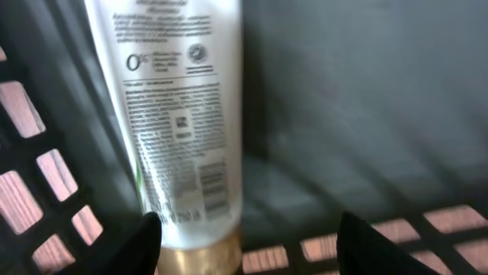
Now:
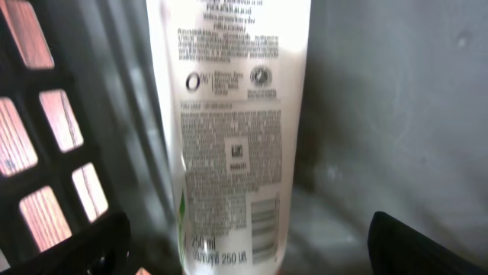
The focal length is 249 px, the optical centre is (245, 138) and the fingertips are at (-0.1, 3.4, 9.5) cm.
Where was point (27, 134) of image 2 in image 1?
out of view
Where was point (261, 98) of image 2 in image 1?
[199, 73]
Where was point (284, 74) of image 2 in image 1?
[219, 49]
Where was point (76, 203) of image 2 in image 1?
[45, 186]
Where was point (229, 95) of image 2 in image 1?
[169, 72]
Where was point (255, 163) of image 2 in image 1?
[199, 131]
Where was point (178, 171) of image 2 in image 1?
[130, 145]
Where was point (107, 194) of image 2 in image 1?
[76, 177]
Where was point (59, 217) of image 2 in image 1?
[29, 199]
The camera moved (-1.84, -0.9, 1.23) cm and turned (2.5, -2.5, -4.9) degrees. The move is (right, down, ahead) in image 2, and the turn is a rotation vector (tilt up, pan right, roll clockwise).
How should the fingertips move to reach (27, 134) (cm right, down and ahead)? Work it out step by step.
Match in image 1: out of view, so can't triangulate
Depth ≈ 9.3 cm
Right of the camera ≈ -8.3 cm
Down from the camera ≈ -0.1 cm
From the fingertips = (right, down, depth) − fingertips = (-8.3, -0.1, 9.3) − (-0.1, 3.4, 9.5) = (-8.2, -3.5, -0.2) cm
Between the fingers? no
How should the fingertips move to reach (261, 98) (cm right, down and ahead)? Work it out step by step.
Match in image 1: (199, 73)
Lens distortion: small
Without the rotation = (199, 73) rotated by (-2.5, 2.5, 4.9) degrees = (216, 82)
Shift in x = 216 − 261 = -45 px
Pixels from centre = 216 − 245 = -29 px
Depth = (focal length × move right − pixels from centre × move ahead) ÷ shift = (249 × (-1.84) − (-29) × 1.23) ÷ (-45) = (-458.16 − (-35.67)) ÷ (-45) = -422.49 ÷ (-45) = 9.4 cm
Right of the camera = (x − centre x) × depth ÷ focal length = (261 − 245) × 9.4 ÷ 249 = 0.6 cm
Down from the camera = (y − centre y) × depth ÷ focal length = (98 − 138) × 9.4 ÷ 249 = -1.5 cm
From the fingertips = (right, down, depth) − fingertips = (0.6, -1.5, 9.4) − (-0.1, 3.4, 9.5) = (0.7, -4.9, -0.1) cm
Between the fingers? no
